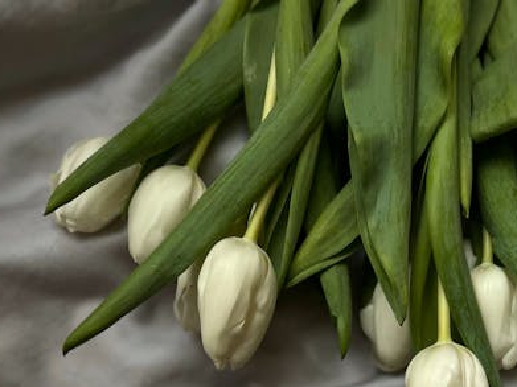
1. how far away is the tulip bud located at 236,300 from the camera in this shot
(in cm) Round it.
The camera is 85 cm from the tulip bud located at 236,300.
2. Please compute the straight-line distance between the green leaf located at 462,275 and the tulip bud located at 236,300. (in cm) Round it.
Approximately 11 cm.
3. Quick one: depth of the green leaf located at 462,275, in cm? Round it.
About 85 cm.
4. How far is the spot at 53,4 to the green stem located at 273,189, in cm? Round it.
Straight line: 19 cm.
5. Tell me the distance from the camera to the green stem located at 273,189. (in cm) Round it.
About 87 cm.
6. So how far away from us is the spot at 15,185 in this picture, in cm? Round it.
The spot at 15,185 sits about 99 cm away.
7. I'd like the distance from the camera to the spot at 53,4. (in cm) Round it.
The camera is 95 cm from the spot at 53,4.
